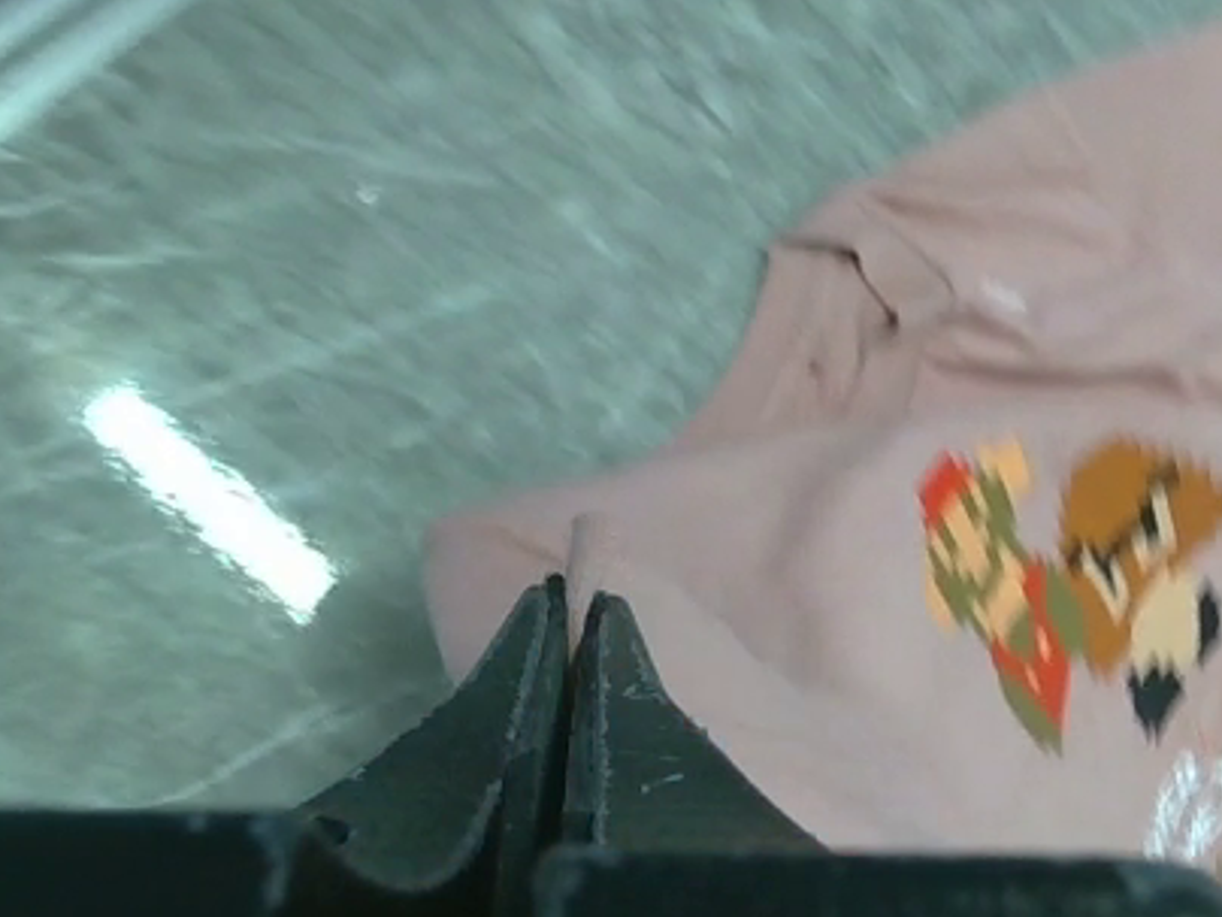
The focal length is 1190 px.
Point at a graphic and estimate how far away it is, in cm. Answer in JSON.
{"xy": [987, 588], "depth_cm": 42.6}
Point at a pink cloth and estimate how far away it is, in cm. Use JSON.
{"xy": [1054, 364], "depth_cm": 47.2}
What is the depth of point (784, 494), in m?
0.40
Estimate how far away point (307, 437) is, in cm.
36.3
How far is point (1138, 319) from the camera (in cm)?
50.7
